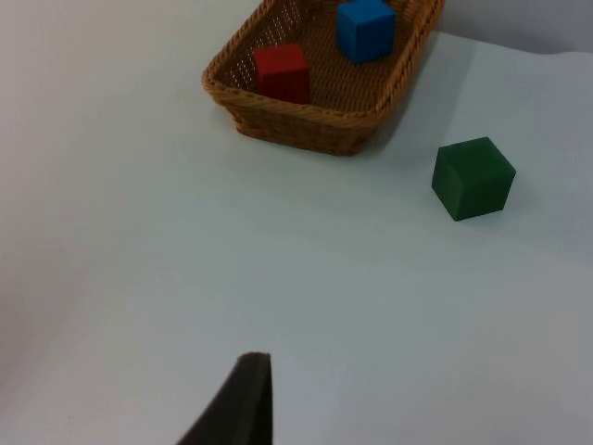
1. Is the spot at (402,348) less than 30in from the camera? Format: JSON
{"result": true}
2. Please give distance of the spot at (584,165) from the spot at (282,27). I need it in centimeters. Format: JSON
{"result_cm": 37}
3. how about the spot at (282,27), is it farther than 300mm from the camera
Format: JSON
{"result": true}
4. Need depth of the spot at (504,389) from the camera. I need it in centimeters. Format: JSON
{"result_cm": 41}
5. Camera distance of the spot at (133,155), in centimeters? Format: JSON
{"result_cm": 59}
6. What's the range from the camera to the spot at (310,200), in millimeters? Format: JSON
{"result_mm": 538}
